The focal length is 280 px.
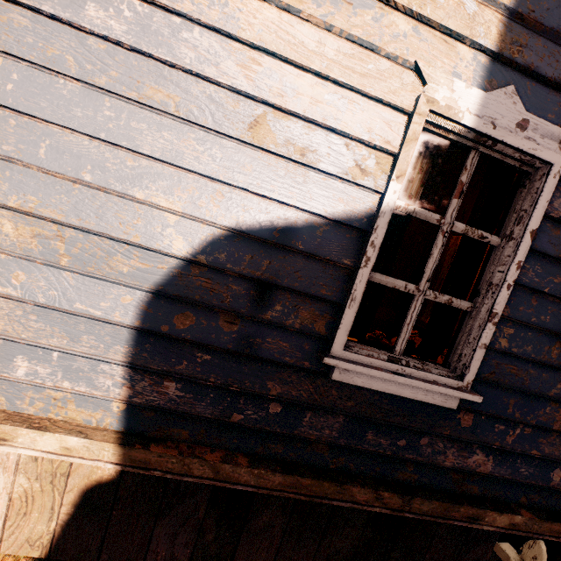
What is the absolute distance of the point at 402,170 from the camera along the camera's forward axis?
1.47 metres

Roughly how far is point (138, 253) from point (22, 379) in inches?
35.0

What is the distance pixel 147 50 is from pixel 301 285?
1.32 m

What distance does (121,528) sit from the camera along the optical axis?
178 cm

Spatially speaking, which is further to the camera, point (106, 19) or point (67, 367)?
point (67, 367)

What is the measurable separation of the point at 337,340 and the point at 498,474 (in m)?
1.58

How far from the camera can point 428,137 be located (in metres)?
1.67

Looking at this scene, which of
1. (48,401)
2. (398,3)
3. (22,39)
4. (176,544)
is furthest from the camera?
(176,544)

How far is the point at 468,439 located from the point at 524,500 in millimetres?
745

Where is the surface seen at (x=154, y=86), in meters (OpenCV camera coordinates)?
(-0.59, -0.90, 1.31)

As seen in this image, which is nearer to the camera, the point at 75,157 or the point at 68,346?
the point at 75,157

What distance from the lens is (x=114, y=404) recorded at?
1.54 metres

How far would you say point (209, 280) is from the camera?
1.49 metres

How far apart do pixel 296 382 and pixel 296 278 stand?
62cm

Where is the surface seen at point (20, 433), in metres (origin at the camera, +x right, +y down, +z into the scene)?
(-1.29, 0.76, 1.39)

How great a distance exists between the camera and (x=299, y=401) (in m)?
1.66

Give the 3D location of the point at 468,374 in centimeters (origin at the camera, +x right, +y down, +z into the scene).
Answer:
(116, 58, 173)

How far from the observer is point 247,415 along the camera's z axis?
1.64 meters

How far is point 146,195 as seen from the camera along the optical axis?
1.37 meters

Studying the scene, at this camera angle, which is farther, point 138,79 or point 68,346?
point 68,346

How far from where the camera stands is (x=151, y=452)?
1.50 meters

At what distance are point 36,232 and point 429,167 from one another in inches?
84.2

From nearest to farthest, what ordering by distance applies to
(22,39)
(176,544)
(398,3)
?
(22,39) < (398,3) < (176,544)
